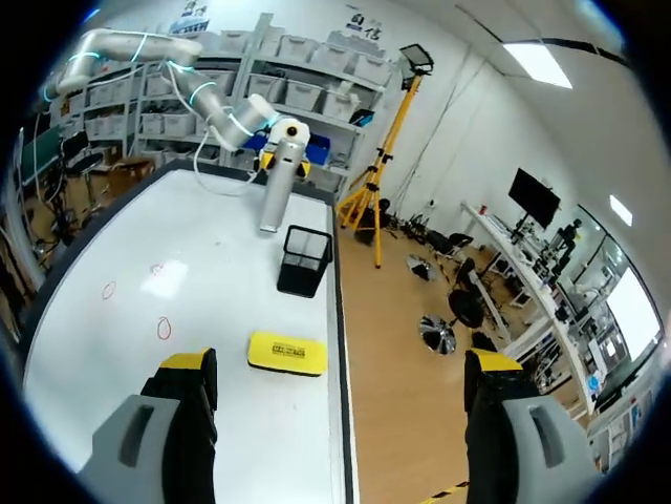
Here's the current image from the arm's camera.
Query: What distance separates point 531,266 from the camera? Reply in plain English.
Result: Somewhere near 4.6 feet.
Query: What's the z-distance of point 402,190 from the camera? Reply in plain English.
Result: I'd say 8.5 feet.
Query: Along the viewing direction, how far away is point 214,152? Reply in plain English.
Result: About 5.8 feet.
